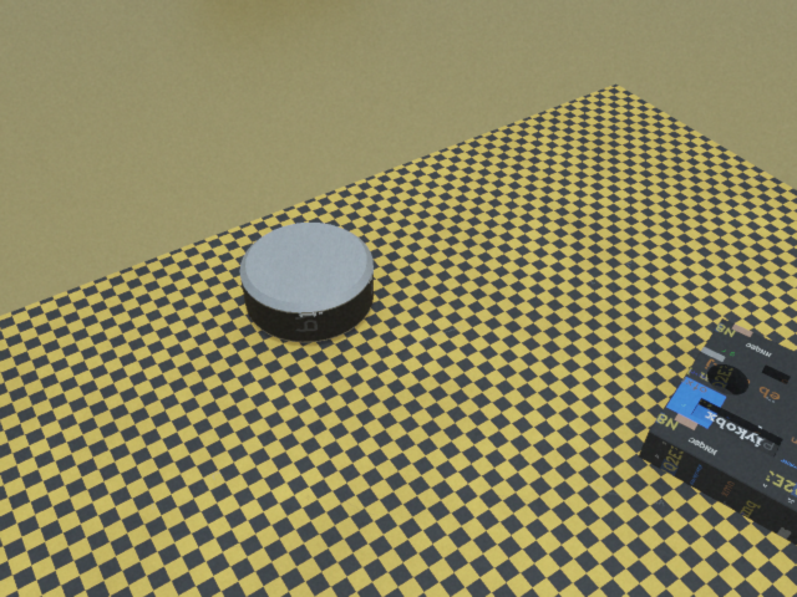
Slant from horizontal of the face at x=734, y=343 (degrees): 0
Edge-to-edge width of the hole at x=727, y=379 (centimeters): 2.3
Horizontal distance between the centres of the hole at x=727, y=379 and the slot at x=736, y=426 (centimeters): 3.3
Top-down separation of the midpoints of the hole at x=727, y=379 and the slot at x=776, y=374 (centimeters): 2.9
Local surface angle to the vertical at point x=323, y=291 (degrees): 90
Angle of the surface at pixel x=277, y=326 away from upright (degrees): 0
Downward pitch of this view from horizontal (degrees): 45
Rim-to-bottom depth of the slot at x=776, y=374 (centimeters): 0.7
